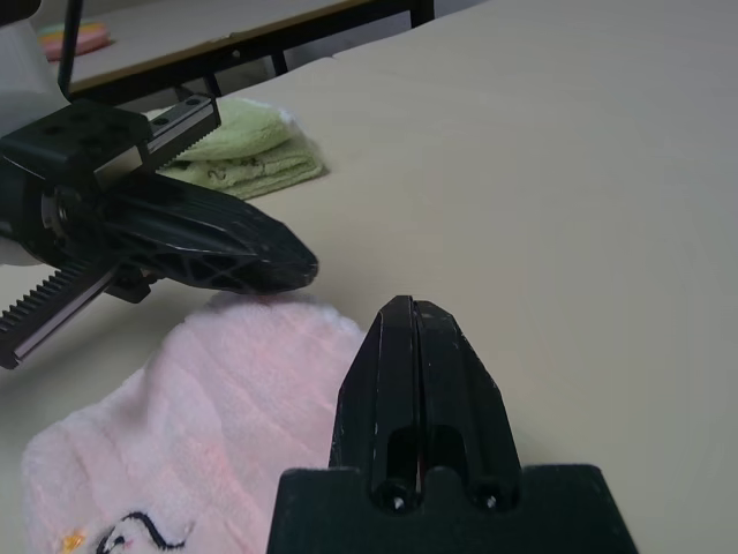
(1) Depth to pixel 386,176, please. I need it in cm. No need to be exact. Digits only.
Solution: 36
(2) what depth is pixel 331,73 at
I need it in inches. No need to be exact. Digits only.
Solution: 25
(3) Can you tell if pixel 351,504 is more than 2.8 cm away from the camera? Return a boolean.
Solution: True
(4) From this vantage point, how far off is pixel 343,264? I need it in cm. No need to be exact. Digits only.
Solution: 28
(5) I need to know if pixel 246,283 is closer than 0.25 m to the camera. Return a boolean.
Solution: True
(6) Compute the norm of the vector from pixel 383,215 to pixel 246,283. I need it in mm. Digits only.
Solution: 174
